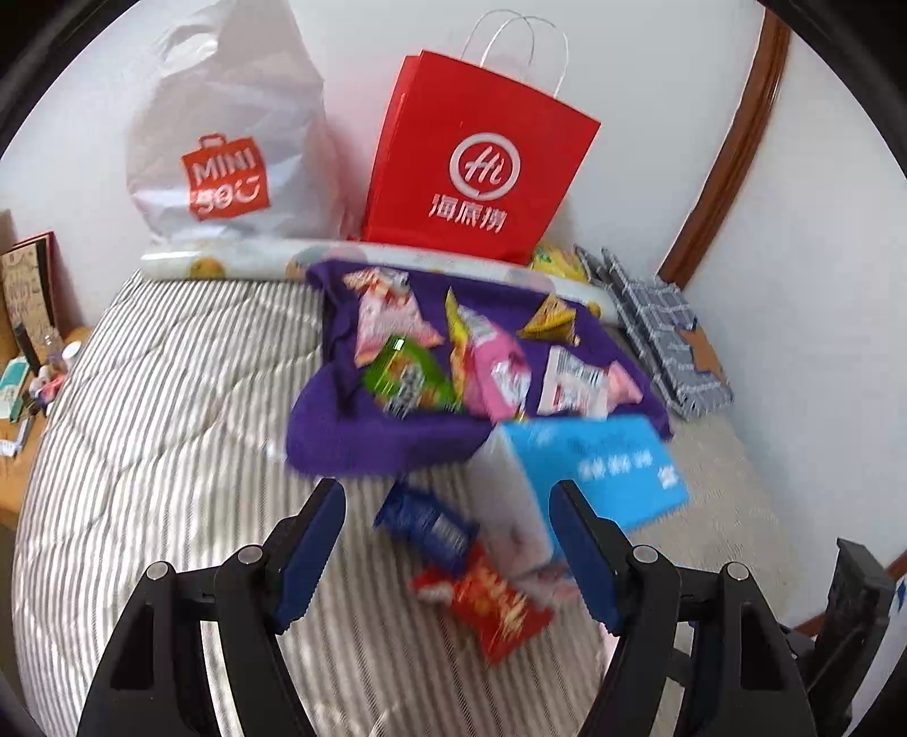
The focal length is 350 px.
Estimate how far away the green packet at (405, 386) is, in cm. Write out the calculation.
True span ≈ 5.0 cm
Edges: (378, 405), (438, 364)
Apparent span = √((438 - 378)² + (405 - 364)²) = 73 px
Depth = focal length · true span / apparent span = 350 · 5.0 / 73 = 24.0 cm
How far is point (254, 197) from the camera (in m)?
0.264
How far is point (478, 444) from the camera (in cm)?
23.0
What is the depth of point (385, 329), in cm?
27.5
